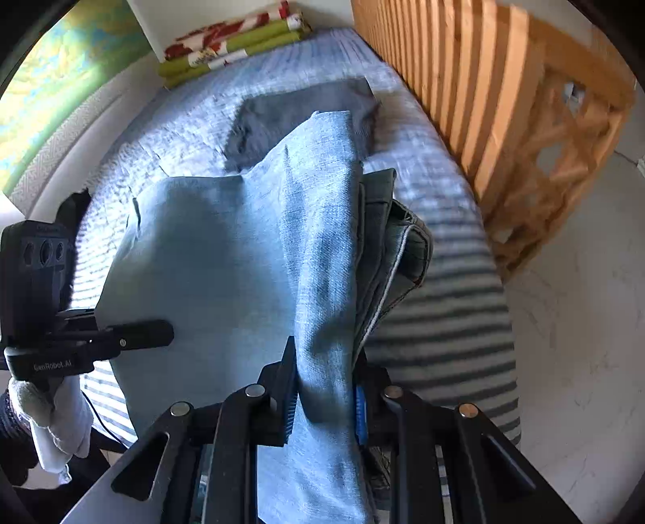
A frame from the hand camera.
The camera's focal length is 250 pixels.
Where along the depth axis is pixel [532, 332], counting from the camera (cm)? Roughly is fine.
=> about 59 centimeters
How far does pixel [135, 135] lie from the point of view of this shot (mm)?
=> about 751 millimeters
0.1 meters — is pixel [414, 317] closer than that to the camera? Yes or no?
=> no
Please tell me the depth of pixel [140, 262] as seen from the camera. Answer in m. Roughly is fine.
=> about 0.15 meters
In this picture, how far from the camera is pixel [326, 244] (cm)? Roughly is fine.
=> about 10 centimeters
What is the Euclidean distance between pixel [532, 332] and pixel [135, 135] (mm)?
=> about 1769 millimeters
